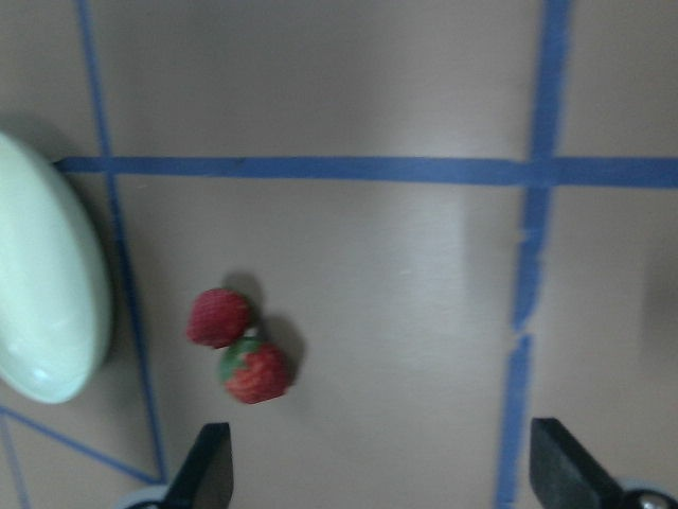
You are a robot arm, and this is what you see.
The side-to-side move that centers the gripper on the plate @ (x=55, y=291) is 21.4 centimeters to the left.
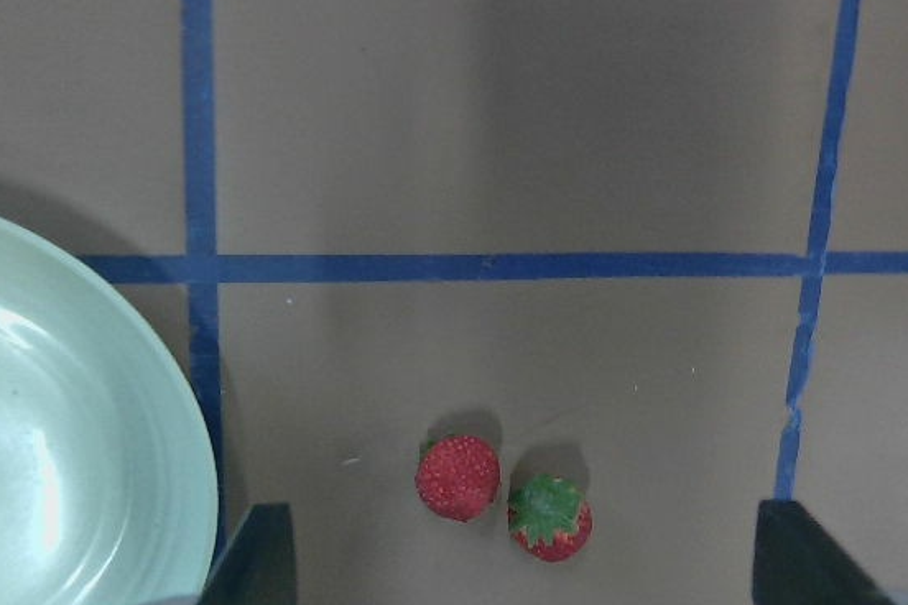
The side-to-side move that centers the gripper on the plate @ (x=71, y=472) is 14.8 centimeters to the left.
